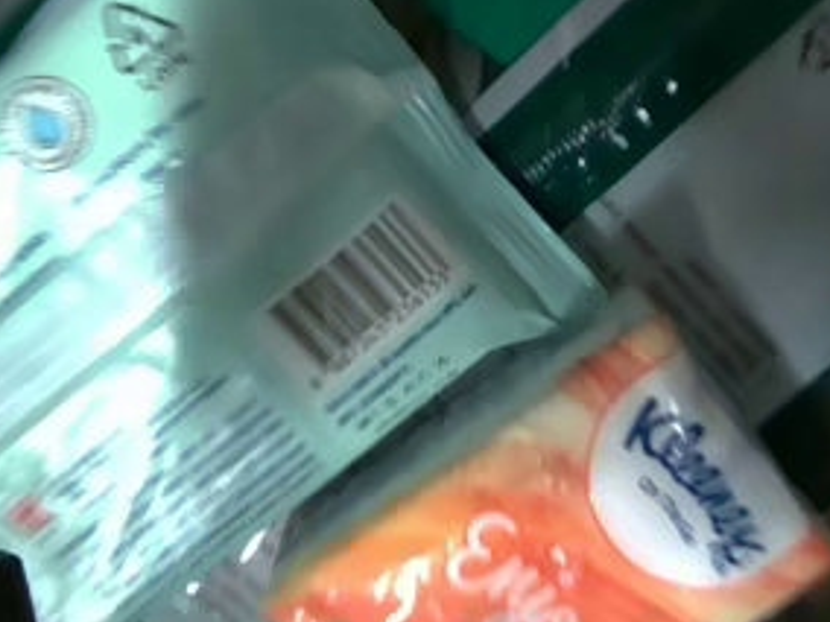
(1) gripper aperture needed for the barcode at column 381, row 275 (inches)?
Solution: 0.5in
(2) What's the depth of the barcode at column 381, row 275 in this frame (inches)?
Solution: 5.3in
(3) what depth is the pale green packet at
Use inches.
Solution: 5.2in
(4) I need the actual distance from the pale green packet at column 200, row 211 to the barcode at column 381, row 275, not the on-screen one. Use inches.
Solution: 1.1in
